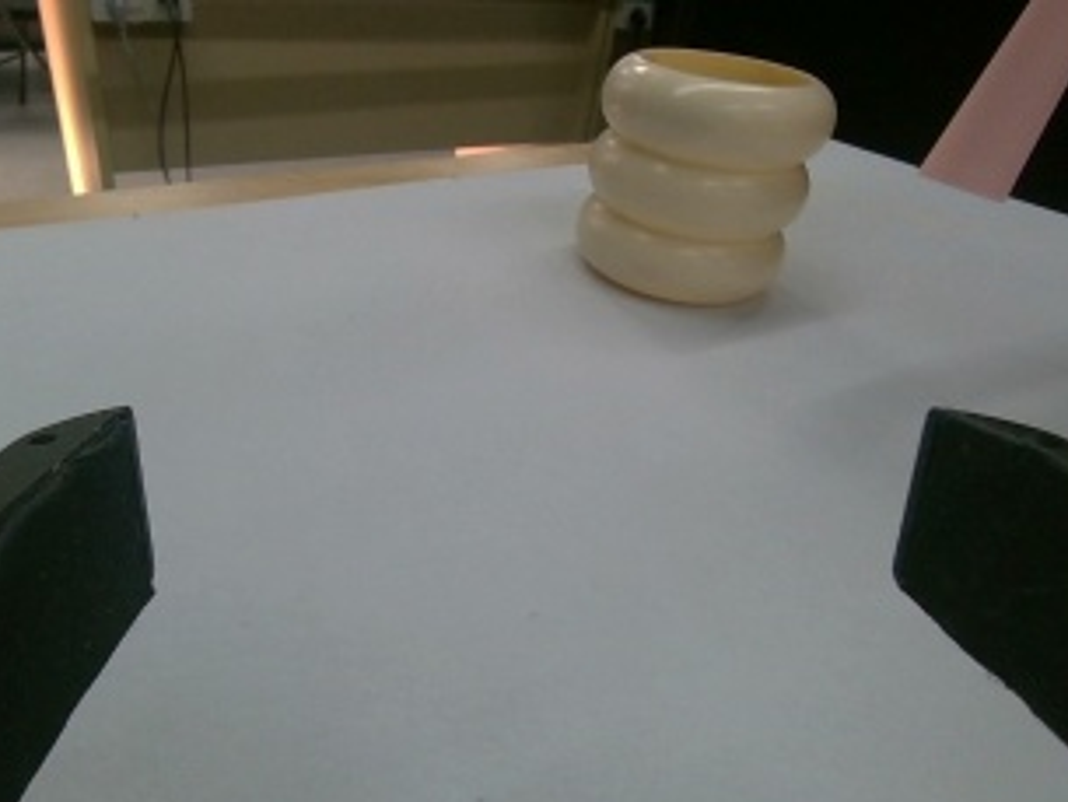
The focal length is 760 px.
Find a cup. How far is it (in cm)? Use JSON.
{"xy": [705, 173], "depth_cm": 32.7}
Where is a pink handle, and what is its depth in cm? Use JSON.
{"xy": [1013, 96], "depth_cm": 26.4}
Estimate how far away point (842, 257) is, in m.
0.435
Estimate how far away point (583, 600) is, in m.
0.207
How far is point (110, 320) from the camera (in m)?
0.304
